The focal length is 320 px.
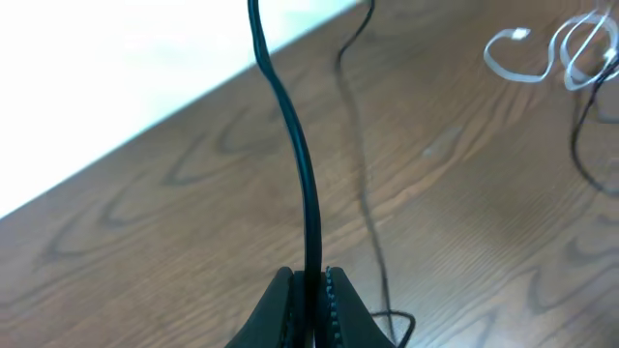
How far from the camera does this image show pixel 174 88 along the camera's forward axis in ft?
1.609

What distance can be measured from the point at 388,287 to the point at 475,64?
0.410m

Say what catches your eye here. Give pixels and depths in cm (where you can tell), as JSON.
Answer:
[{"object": "table", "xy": [145, 222], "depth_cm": 47.1}, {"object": "white cable", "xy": [551, 54]}, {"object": "black cable", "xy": [309, 184]}]

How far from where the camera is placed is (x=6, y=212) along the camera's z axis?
0.478 m

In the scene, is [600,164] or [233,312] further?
[600,164]

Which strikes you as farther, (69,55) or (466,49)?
(466,49)

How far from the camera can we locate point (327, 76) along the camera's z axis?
545mm

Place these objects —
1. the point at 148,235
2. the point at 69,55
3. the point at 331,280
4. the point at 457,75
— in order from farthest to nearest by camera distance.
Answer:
the point at 457,75, the point at 148,235, the point at 69,55, the point at 331,280

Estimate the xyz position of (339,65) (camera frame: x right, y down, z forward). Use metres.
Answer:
(0.050, -0.192, 0.552)

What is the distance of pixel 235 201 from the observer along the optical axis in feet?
1.569

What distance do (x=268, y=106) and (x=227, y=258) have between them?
0.826 feet

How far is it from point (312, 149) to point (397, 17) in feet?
1.013

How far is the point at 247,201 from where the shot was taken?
1.568 feet

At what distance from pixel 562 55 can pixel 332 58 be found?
40.7cm

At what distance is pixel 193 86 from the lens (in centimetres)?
51.2

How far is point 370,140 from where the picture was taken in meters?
0.505

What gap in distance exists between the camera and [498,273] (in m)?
0.438

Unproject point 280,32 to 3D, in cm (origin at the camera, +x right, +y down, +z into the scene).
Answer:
(-5.3, -24.3, 53.5)
